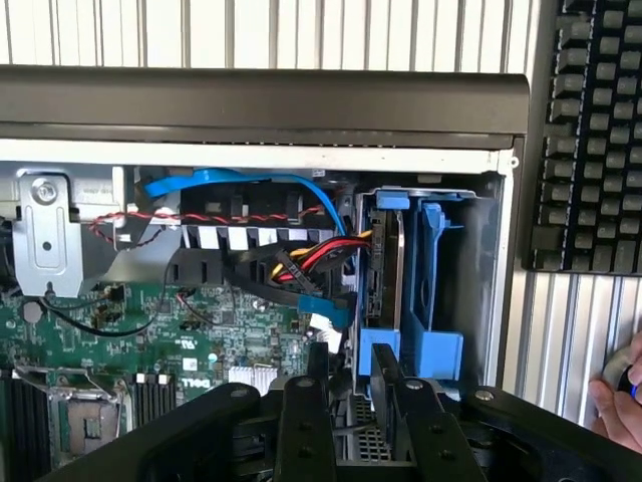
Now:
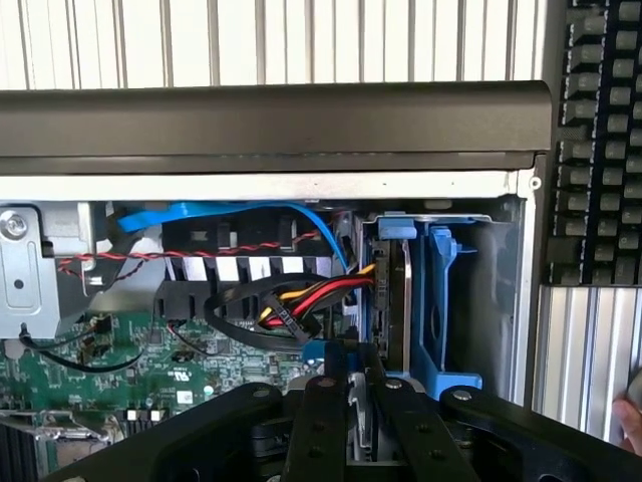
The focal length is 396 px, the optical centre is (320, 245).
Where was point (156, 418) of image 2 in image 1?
[164, 381]
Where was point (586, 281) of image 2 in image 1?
[566, 267]
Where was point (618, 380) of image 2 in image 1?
[594, 361]
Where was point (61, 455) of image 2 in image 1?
[72, 415]
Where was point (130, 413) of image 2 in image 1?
[139, 376]
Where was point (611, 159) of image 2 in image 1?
[592, 154]
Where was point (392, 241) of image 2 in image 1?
[388, 211]
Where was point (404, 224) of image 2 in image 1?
[399, 196]
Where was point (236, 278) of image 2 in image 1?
[245, 247]
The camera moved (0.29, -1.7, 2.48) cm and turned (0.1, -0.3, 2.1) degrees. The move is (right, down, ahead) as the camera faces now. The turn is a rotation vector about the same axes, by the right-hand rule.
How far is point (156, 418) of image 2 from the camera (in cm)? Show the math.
Match in image 1: (164, 381)
Lens distortion: small
Corrected for the turn = (164, 381) rotated by (-0.1, 0.3, -2.1) degrees = (171, 387)
Parallax in y = 387 - 418 = -31 px
Pixels from centre = 387 - 245 = 142 px
Depth = (focal length * move down - pixels from centre * move ahead) / parallax = (396 * (-1.7) - 142 * 2.48) / (-31) = (-673.2 - 352.16) / (-31) = -1025.36 / (-31) = 33.1 cm
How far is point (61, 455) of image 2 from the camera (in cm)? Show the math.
Match in image 1: (72, 415)
Lens distortion: small
Corrected for the turn = (72, 415) rotated by (-0.1, 0.3, -2.1) degrees = (81, 424)
Parallax in y = 424 - 455 = -31 px
Pixels from centre = 424 - 245 = 179 px
Depth = (focal length * move down - pixels from centre * move ahead) / parallax = (396 * (-1.7) - 179 * 2.48) / (-31) = (-673.2 - 443.92) / (-31) = -1117.12 / (-31) = 36.0 cm
